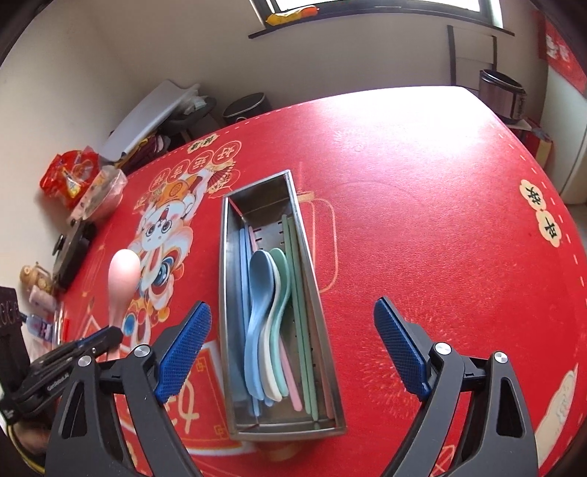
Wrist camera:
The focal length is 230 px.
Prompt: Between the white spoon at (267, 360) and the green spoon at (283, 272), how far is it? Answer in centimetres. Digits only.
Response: 8.6

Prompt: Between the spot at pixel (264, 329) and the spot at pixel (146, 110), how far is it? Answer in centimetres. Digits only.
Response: 121.5

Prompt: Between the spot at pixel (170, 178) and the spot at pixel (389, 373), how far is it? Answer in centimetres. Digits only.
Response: 56.4

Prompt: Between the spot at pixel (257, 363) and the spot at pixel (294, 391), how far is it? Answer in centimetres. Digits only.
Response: 4.2

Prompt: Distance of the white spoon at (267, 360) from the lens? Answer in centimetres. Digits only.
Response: 17.6

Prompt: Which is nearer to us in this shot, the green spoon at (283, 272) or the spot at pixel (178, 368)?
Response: spot at pixel (178, 368)

